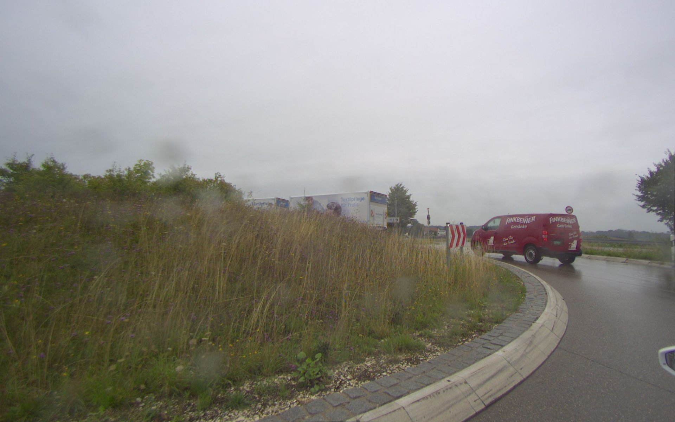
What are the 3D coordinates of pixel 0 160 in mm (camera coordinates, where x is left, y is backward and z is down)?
(10206, -10399, -1523)

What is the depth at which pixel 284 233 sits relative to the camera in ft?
23.6

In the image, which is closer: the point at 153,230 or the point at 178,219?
the point at 153,230

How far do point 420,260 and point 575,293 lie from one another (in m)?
3.12

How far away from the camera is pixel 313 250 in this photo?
21.1ft

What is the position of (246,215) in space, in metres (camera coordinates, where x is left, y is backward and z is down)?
(1.90, -7.02, 0.03)

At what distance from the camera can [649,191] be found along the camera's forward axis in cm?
2220

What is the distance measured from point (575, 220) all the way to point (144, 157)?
51.5ft

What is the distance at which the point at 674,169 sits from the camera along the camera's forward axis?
68.7ft

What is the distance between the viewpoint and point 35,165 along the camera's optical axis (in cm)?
993

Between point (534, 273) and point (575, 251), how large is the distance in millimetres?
4520

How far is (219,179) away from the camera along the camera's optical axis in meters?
12.4

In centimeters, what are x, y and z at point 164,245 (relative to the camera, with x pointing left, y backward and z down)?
(287, -563, 50)

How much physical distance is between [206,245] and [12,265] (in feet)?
7.99

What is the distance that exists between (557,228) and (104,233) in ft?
45.3

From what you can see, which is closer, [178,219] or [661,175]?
[178,219]

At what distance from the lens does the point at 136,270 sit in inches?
199

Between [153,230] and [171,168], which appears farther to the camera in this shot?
[171,168]

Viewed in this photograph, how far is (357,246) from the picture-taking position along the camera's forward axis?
811cm

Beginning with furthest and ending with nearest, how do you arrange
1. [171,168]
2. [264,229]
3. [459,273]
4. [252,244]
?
[171,168], [459,273], [264,229], [252,244]

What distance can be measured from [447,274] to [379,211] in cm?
1786

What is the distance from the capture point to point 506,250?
14604 millimetres

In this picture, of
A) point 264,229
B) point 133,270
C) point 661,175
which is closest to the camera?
point 133,270
